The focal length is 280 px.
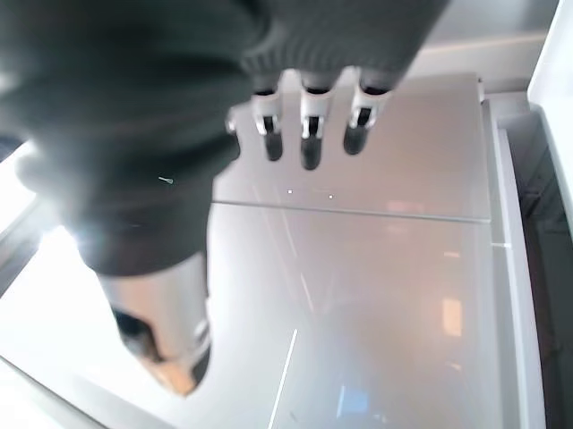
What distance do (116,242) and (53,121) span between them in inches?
1.06

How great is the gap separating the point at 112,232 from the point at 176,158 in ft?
0.073

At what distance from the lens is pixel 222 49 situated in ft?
0.177

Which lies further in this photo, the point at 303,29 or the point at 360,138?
the point at 360,138

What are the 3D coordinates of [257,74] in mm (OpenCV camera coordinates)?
(-4, -40, 74)

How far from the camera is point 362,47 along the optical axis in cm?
7.0

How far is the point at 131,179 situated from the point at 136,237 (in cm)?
1.4

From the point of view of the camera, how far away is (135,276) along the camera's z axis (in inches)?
2.75

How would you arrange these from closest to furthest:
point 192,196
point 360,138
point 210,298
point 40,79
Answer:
point 40,79
point 192,196
point 360,138
point 210,298

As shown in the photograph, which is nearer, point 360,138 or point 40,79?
point 40,79

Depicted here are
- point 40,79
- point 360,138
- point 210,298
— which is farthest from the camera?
point 210,298

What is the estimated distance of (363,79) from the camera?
131 mm

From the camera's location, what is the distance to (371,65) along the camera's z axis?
78mm

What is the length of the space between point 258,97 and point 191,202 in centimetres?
11.0

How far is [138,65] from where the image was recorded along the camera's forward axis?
4.8 centimetres

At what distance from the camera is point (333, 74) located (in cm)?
11.5

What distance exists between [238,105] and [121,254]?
0.144 ft

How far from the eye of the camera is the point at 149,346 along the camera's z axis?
80mm

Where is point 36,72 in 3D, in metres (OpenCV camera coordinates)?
(-0.038, -0.025, 0.045)

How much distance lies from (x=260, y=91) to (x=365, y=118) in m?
0.064

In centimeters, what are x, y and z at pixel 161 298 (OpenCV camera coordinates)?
(-2.9, 1.8, 7.5)

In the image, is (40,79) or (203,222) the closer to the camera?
(40,79)

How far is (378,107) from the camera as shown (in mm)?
157
